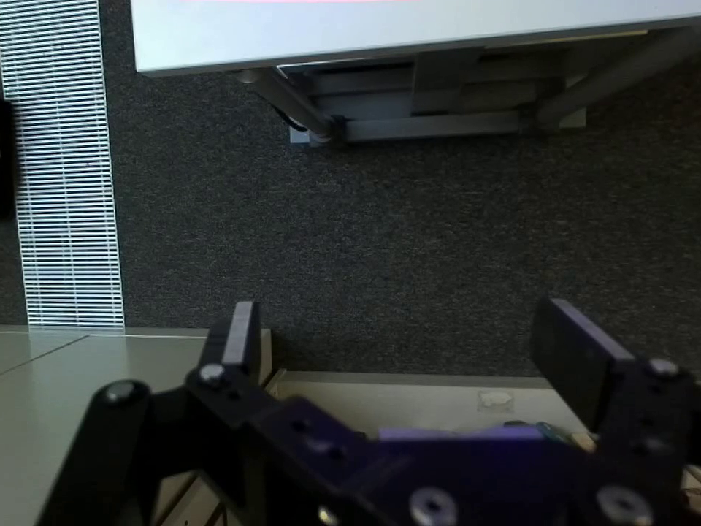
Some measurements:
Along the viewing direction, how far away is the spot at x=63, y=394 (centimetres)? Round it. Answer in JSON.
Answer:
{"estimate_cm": 82}
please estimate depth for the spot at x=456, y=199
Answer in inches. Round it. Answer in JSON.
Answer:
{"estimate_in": 47}
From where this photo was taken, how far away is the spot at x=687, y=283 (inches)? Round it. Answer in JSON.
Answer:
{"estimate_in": 46}
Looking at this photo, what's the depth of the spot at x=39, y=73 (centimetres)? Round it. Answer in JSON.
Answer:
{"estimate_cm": 123}
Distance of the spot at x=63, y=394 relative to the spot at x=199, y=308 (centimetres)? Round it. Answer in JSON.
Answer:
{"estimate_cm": 48}
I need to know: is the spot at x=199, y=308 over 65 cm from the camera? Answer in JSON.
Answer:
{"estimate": true}
